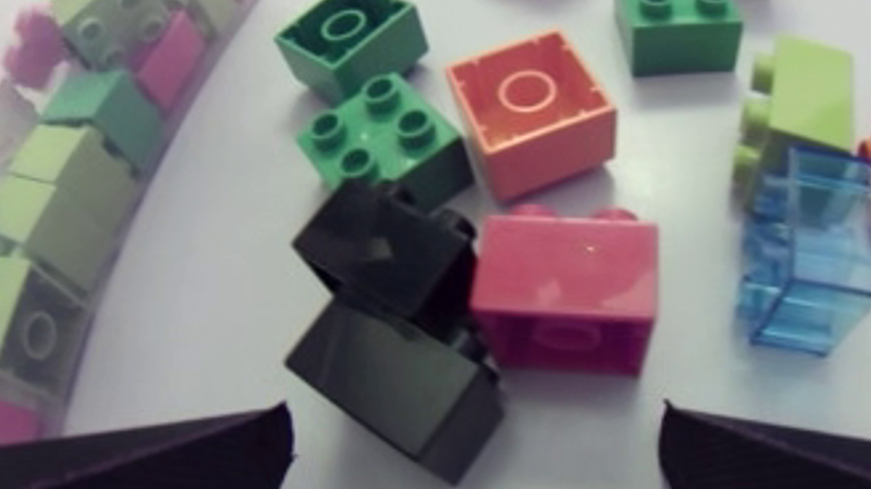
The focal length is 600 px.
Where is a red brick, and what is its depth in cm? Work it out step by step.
Location: (564, 288)
Endpoints: (471, 294), (657, 294)
Size in the image = 657 - 471 = 186 px
True size ≈ 3.1 cm
Distance from the camera = focal length * true size / size in the image = 600 * 3.1 / 186 = 10.0 cm
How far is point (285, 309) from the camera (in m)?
0.145
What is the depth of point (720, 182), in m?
0.140
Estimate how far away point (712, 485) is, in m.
0.091
